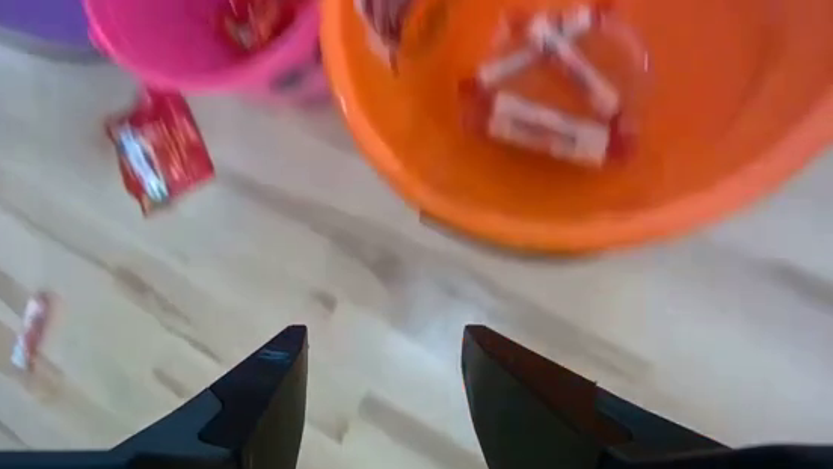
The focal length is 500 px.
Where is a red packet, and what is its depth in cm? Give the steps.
Pixel: (163, 156)
Opposite edges: (137, 100), (177, 196)
Size in the image = √((177 - 137)² + (196 - 100)²) = 104 px
Physical size ≈ 7.8 cm
Distance = focal length · physical size / size in the image = 500 · 7.8 / 104 = 37.5 cm
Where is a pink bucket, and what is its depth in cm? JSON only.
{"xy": [157, 35], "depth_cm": 26.4}
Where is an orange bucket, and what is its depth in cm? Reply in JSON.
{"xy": [740, 97], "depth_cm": 17.7}
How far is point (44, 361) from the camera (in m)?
0.422
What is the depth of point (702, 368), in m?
0.256
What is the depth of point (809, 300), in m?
0.238
